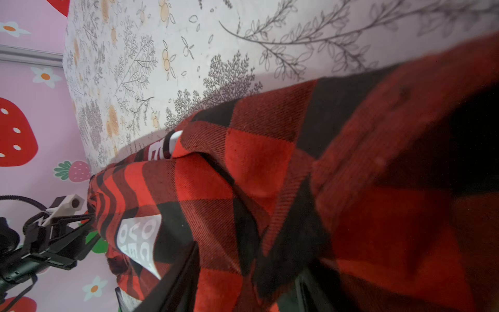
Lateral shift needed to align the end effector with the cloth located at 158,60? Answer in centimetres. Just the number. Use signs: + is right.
-7.9

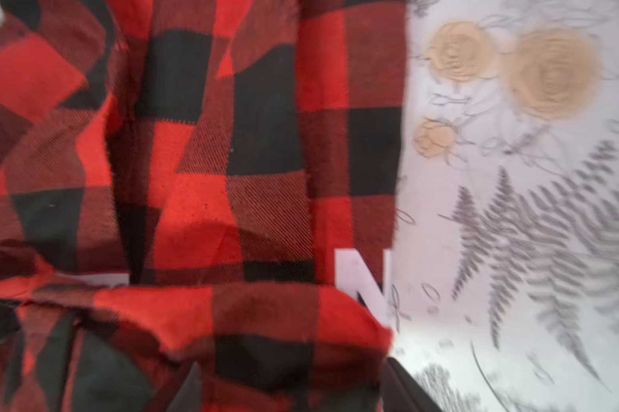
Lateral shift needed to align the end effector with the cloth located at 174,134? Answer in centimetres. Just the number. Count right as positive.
-5.5

